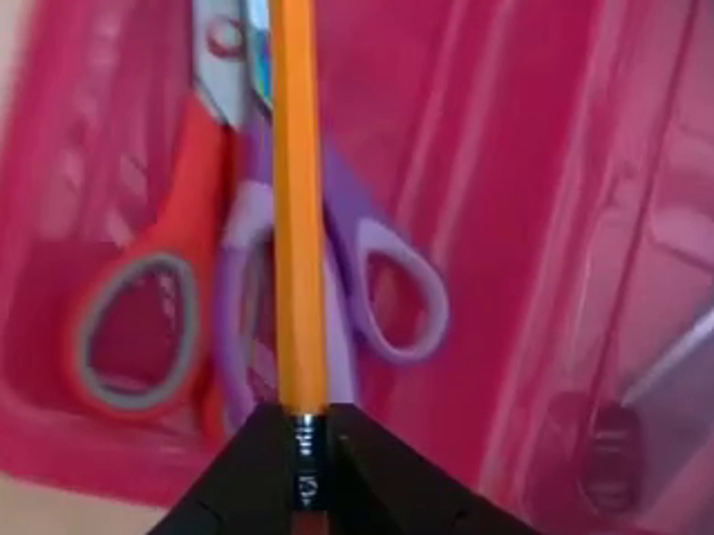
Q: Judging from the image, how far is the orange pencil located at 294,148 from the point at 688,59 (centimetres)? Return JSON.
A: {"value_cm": 18.7}
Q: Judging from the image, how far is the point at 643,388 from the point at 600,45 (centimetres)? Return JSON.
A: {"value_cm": 11.2}
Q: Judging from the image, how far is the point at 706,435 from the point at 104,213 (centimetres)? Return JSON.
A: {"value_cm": 21.7}
